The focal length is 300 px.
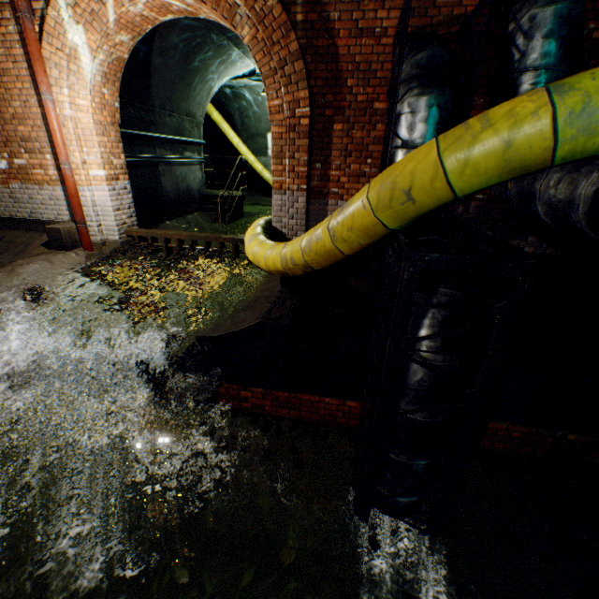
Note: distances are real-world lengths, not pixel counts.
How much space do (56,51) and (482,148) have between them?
6.42 meters

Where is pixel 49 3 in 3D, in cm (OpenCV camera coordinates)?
(-378, -447, 452)

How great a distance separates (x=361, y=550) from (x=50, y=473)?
6.09 m

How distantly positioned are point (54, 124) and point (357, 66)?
193 inches

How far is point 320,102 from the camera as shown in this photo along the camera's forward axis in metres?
4.42

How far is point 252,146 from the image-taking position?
14180mm

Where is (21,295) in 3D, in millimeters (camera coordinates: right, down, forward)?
(-4039, -61, 4359)

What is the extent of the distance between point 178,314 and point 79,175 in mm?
3334

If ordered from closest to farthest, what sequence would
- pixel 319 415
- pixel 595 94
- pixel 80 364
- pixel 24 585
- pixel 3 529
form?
pixel 595 94 → pixel 319 415 → pixel 80 364 → pixel 24 585 → pixel 3 529

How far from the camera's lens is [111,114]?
551 cm

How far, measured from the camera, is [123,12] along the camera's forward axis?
14.6 ft

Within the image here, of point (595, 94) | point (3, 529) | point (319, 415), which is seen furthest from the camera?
point (3, 529)

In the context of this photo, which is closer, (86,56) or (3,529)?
(86,56)

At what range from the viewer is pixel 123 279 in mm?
5332

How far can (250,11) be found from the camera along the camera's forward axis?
4047 millimetres

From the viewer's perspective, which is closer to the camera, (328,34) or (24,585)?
(328,34)

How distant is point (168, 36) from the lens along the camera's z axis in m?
6.43

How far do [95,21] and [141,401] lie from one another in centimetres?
585

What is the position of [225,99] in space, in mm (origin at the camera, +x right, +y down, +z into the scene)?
(-3197, -8585, 12867)

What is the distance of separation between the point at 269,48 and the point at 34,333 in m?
5.18

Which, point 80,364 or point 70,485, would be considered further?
point 70,485

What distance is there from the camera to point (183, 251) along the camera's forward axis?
629 cm

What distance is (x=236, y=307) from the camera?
14.1ft
